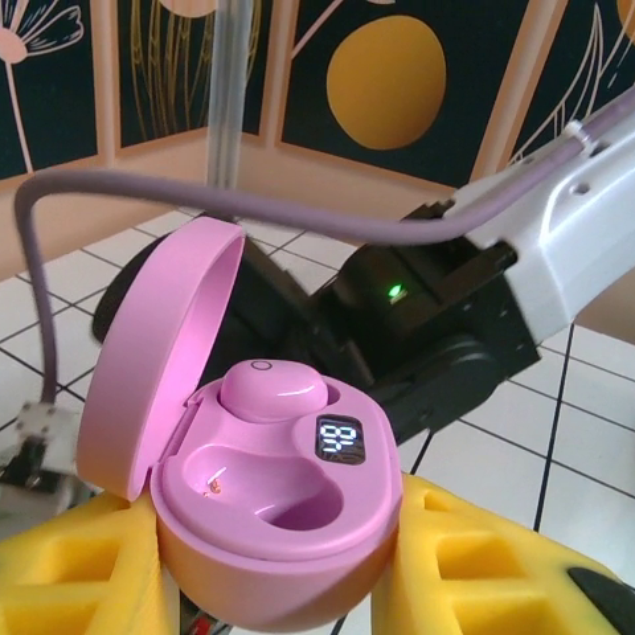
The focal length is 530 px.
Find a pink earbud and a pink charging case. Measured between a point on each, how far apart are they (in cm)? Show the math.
Pink earbud: at (261, 390), depth: about 9.7 cm
Pink charging case: at (267, 466), depth: about 8.5 cm
Difference across the image: about 1.1 cm
Depth difference = 9.7 - 8.5 = 1.2 cm
Distance = sqrt(difference across the image^2 + depth difference^2) = sqrt(1.1^2 + 1.2^2) = 1.6 cm
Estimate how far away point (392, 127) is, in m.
0.77
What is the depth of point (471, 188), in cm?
23.7
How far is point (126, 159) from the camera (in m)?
0.74
